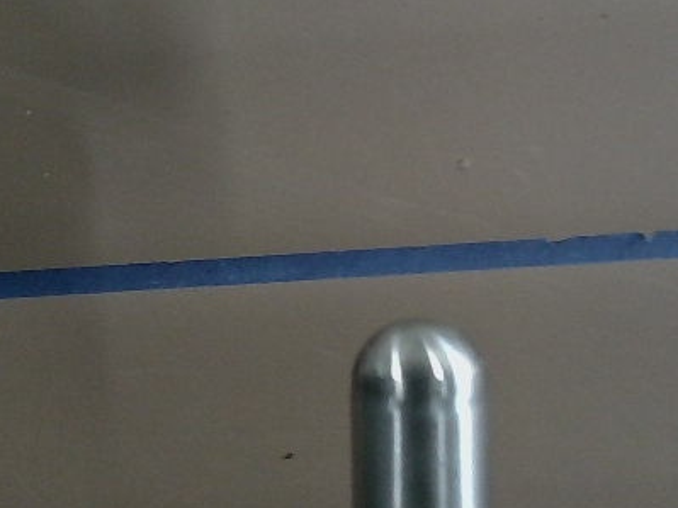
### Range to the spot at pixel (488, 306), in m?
Roughly 0.276 meters from the viewpoint.

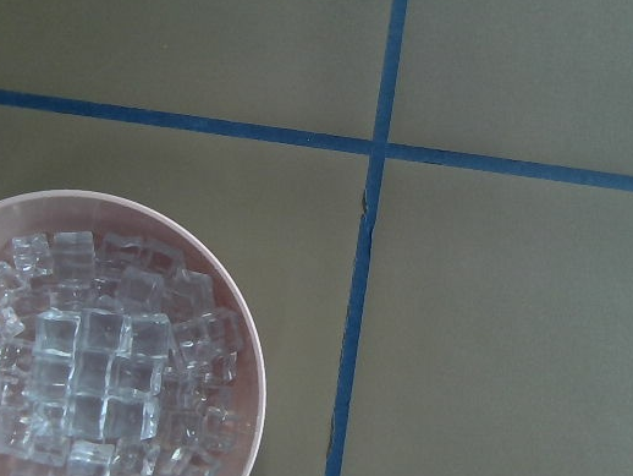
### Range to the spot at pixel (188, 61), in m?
Roughly 0.389 meters from the viewpoint.

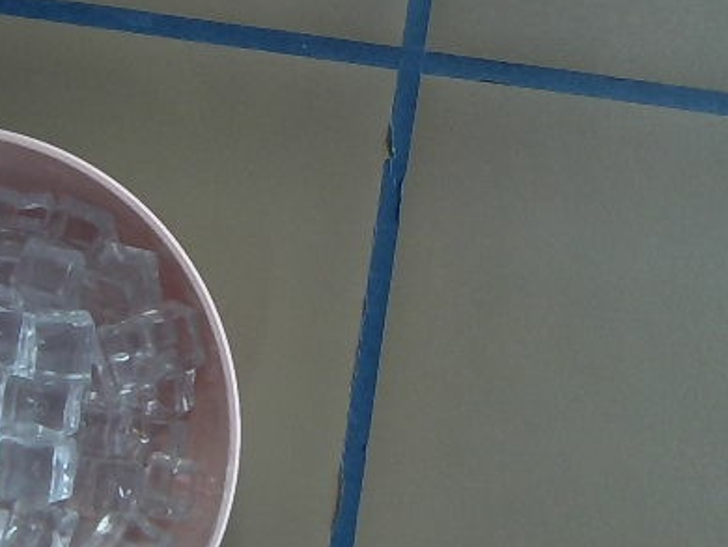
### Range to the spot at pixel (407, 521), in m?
Roughly 0.385 meters from the viewpoint.

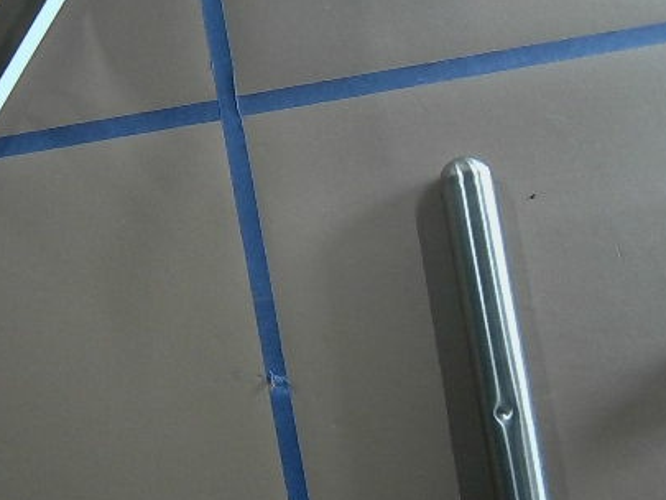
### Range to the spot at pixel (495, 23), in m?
Roughly 0.373 meters from the viewpoint.

